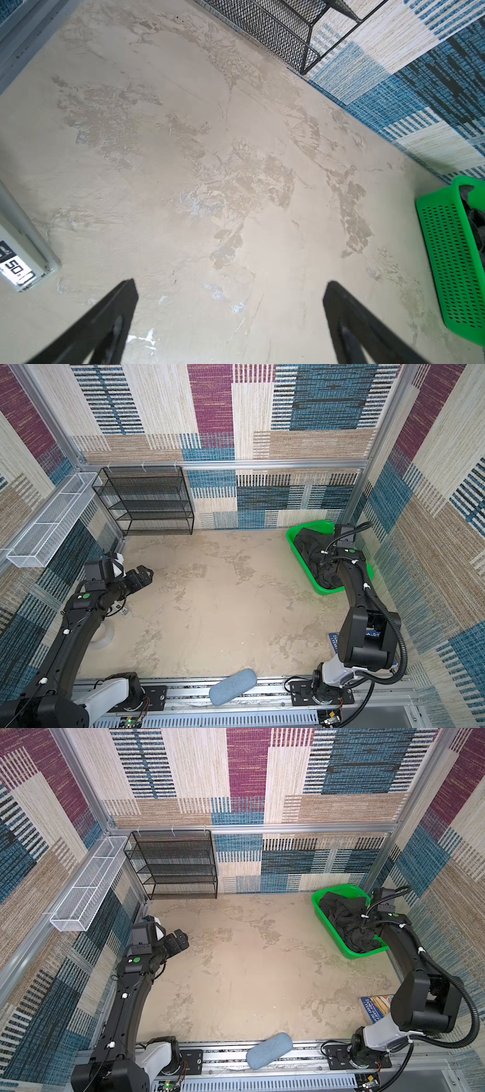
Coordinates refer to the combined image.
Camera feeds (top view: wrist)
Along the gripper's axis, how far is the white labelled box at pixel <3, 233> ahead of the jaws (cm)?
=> 7.9 cm
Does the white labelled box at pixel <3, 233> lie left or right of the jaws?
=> left
